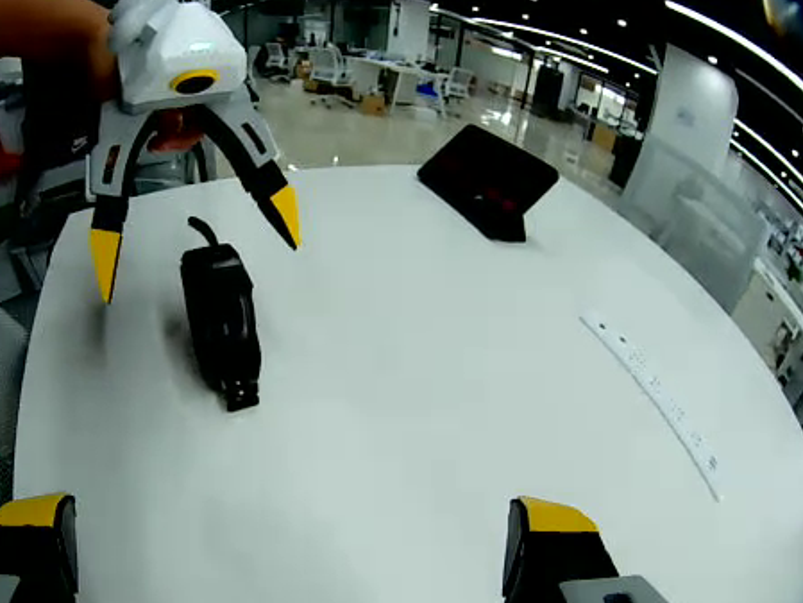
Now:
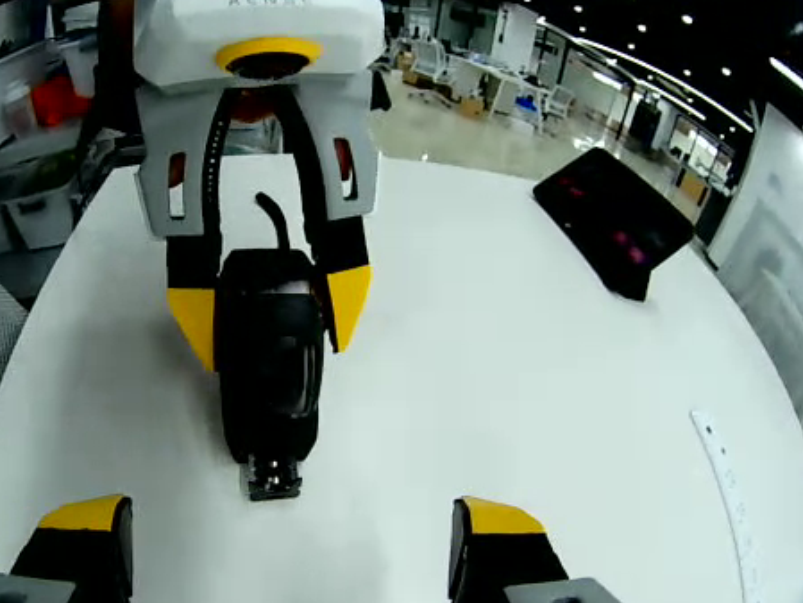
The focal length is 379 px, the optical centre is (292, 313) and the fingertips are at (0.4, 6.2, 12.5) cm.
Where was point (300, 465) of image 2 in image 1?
[255, 382]
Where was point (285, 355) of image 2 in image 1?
[228, 302]
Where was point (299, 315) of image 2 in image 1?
[234, 276]
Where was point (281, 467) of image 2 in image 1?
[243, 384]
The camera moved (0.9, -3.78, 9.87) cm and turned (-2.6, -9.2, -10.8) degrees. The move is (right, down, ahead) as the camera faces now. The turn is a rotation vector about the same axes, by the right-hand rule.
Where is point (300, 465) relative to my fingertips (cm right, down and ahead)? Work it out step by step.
Same point in image 1: (255, 382)
Lens distortion: small
With the camera's turn undone = (255, 382) rotated by (2.6, 9.2, 10.8) degrees = (305, 362)
Parallax in y = 362 − 465 = -103 px
Pixels from centre = 362 − 313 = 49 px
Depth = (focal length × move down − pixels from centre × move ahead) ÷ parallax = (379 × (-3.78) − 49 × 9.87) ÷ (-103) = (-1432.62 − 483.63) ÷ (-103) = -1916.25 ÷ (-103) = 18.6 cm
Right of the camera ≈ 0.4 cm
Down from the camera ≈ 7.9 cm
From the fingertips = (right, down, depth) − fingertips = (0.4, 7.9, 18.6) − (0.4, 6.2, 12.5) = (0.0, 1.7, 6.1) cm
Between the fingers? no
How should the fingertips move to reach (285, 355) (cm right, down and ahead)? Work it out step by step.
Same point in image 1: (228, 302)
Lens distortion: small
With the camera's turn undone = (228, 302) rotated by (2.6, 9.2, 10.8) degrees = (294, 279)
Parallax in y = 279 − 355 = -76 px
Pixels from centre = 279 − 313 = -34 px
Depth = (focal length × move down − pixels from centre × move ahead) ÷ parallax = (379 × (-3.78) − (-34) × 9.87) ÷ (-76) = (-1432.62 − (-335.58)) ÷ (-76) = -1097.04 ÷ (-76) = 14.4 cm
Right of the camera = (x − centre x) × depth ÷ focal length = (285 − 292) × 14.4 ÷ 379 = -0.3 cm
Down from the camera = (y − centre y) × depth ÷ focal length = (355 − 313) × 14.4 ÷ 379 = 1.6 cm
From the fingertips = (right, down, depth) − fingertips = (-0.3, 1.6, 14.4) − (0.4, 6.2, 12.5) = (-0.7, -4.6, 1.9) cm
Between the fingers? no
